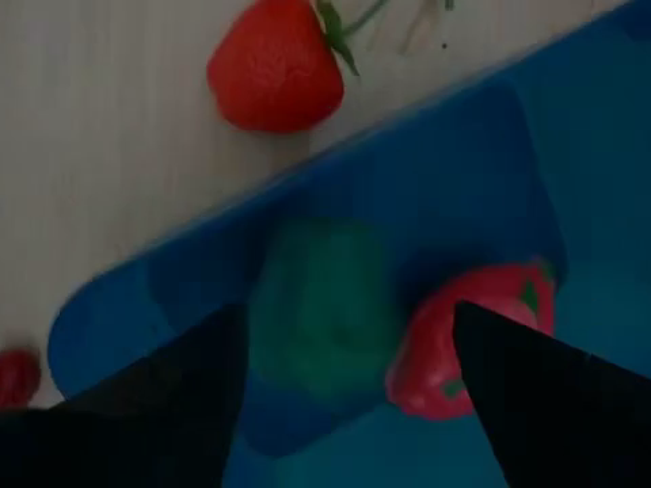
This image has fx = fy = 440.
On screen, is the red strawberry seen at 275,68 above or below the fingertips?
In the photo, the red strawberry seen at 275,68 is above the fingertips.

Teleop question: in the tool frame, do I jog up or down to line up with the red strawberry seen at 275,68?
The gripper should go up.

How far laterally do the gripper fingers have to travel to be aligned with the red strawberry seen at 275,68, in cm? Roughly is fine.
Should be 2 centimetres left.

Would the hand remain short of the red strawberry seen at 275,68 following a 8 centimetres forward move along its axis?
no

